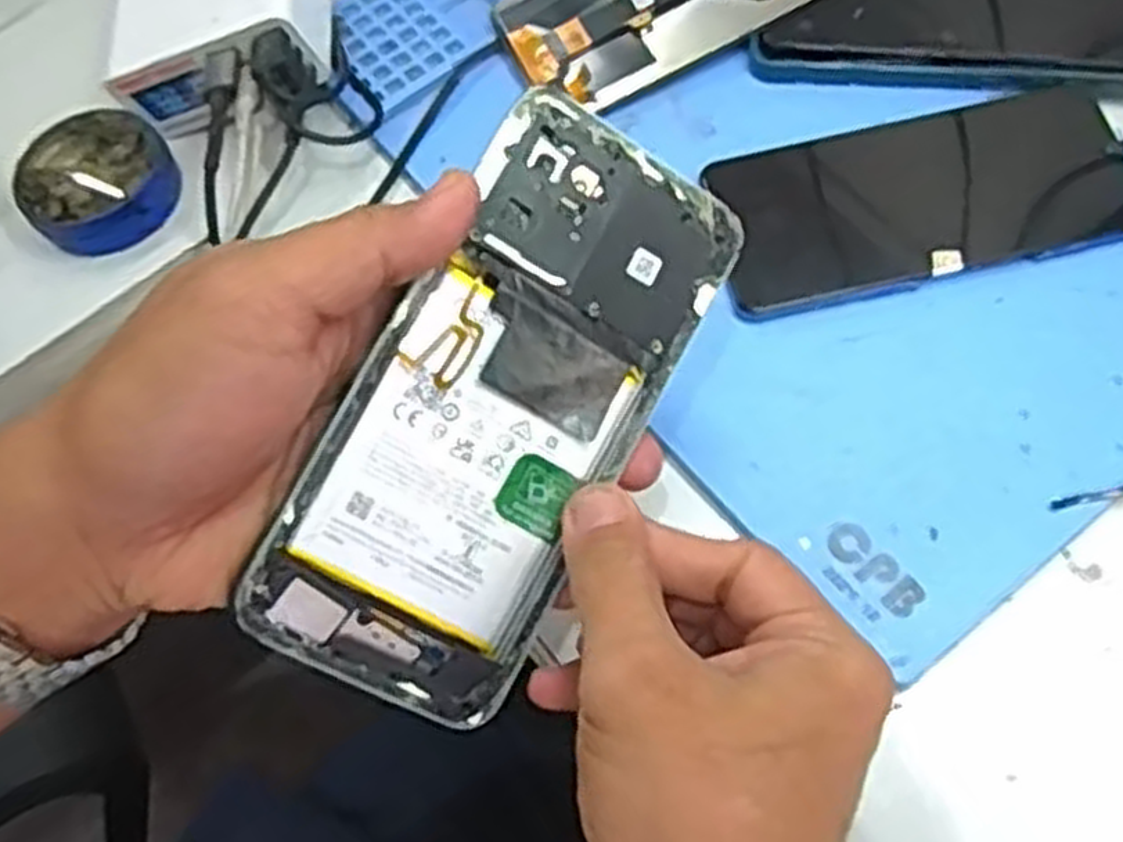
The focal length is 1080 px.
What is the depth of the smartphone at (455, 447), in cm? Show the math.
Edge pixels: (644, 151), (344, 685)
Real size across the view ≈ 16.6 cm
Size in the image = √((644 − 344)² + (685 − 151)²) = 612 px
Distance from the camera = focal length × real size / size in the image = 1080 × 16.6 / 612 = 29.3 cm
